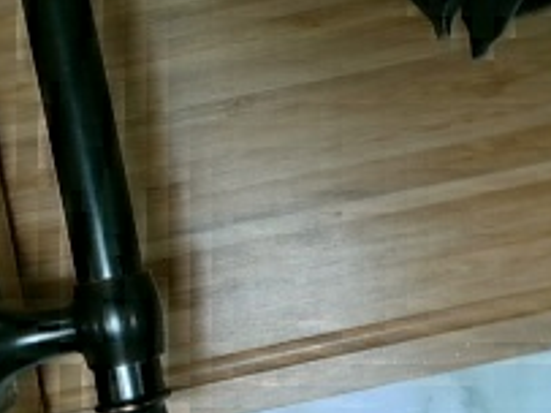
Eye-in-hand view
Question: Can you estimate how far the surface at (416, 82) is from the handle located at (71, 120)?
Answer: 13.9 cm

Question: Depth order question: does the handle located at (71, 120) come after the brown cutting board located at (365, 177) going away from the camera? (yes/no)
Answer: No

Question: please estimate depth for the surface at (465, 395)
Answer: 35.0 cm

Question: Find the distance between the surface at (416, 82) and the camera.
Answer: 33.3 cm

